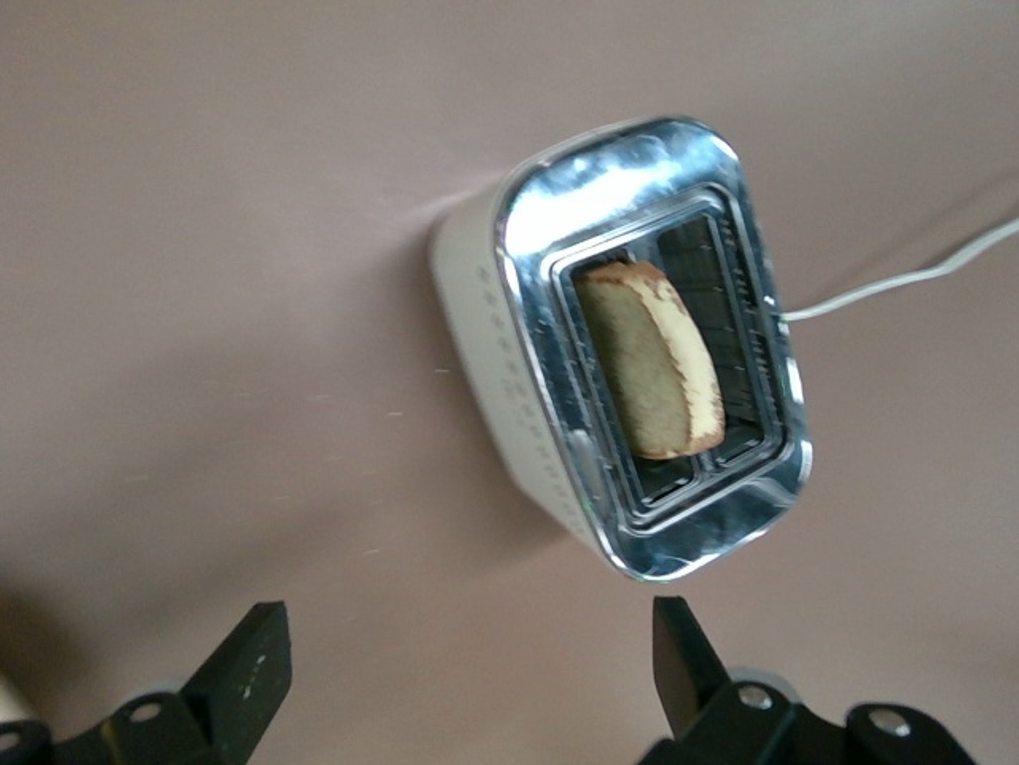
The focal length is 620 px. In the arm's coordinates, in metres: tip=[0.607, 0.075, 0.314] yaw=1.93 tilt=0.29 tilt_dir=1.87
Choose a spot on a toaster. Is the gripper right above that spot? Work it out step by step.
Toaster: at (648, 190)
Where the gripper would land: (376, 412)
Error right in the image ≈ 0.126 m
Error up in the image ≈ 0.136 m
Image right, in the arm's axes = (cos(yaw), sin(yaw)) = (cos(1.93), sin(1.93)) = (-0.352, 0.936)
Image up, in the arm's axes = (-sin(yaw), cos(yaw)) = (-0.936, -0.352)
Move = error right * image right + error up * image up = 0.126 * (-0.352, 0.936) + 0.136 * (-0.936, -0.352) = (-0.172, 0.070) m
Goal = tip + move = (0.607, 0.075) + (-0.172, 0.070) = (0.435, 0.145) m
Length of the move = sqrt((-0.172)^2 + 0.070^2) = 0.186 m
Lined up (within 0.02 m)? 0.186 >= 0.02, so no
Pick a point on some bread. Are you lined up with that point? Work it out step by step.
Bread: at (648, 343)
Where the gripper would land: (376, 412)
Error right in the image ≈ 0.115 m
Error up in the image ≈ 0.061 m
Image right, in the arm's axes = (cos(yaw), sin(yaw)) = (cos(1.93), sin(1.93)) = (-0.352, 0.936)
Image up, in the arm's axes = (-sin(yaw), cos(yaw)) = (-0.936, -0.352)
Move = error right * image right + error up * image up = 0.115 * (-0.352, 0.936) + 0.061 * (-0.936, -0.352) = (-0.098, 0.086) m
Goal = tip + move = (0.607, 0.075) + (-0.098, 0.086) = (0.509, 0.161) m
Length of the move = sqrt((-0.098)^2 + 0.086^2) = 0.130 m
Lined up (within 0.02 m)? 0.130 >= 0.02, so no
